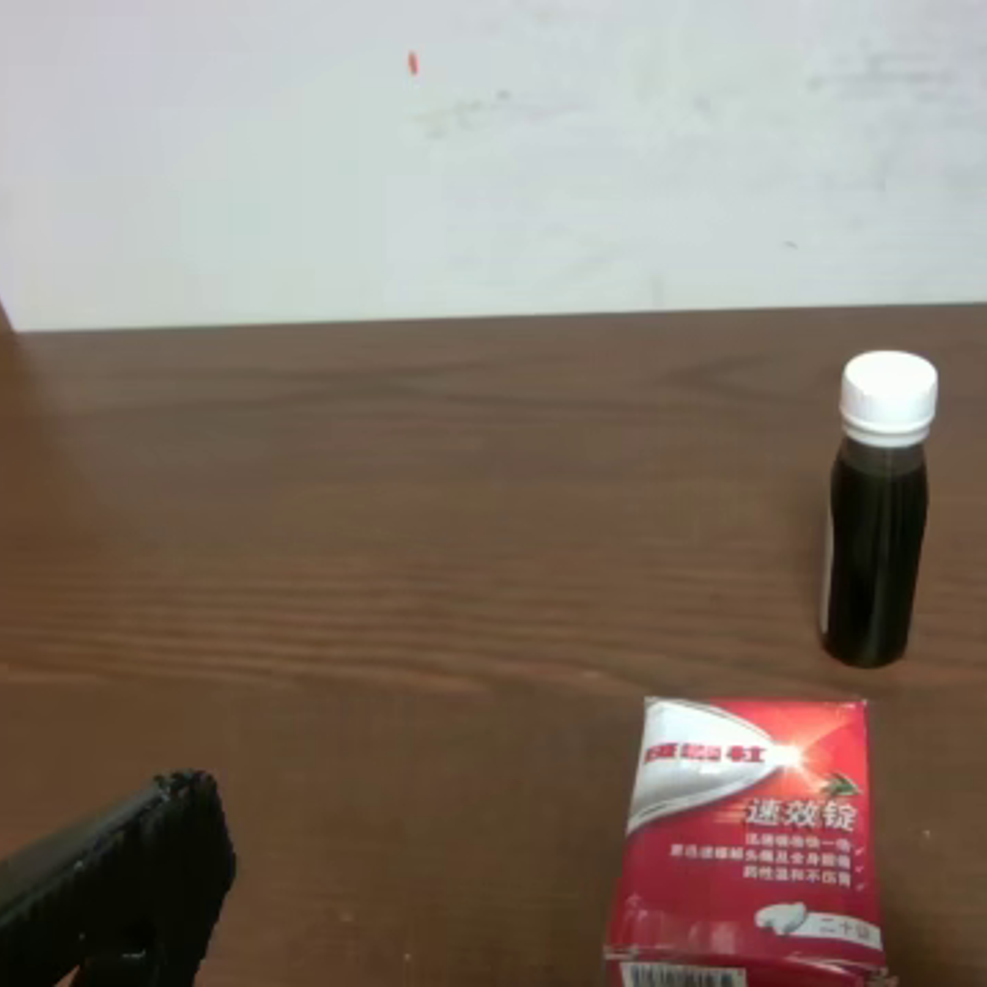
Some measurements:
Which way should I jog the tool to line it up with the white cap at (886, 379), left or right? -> right
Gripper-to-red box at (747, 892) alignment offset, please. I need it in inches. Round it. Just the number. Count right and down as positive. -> [1, 4]
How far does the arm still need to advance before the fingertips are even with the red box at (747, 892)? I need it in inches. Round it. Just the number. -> 3
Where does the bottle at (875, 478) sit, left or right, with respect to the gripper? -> right
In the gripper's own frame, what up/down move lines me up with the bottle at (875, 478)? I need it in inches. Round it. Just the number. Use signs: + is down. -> 2
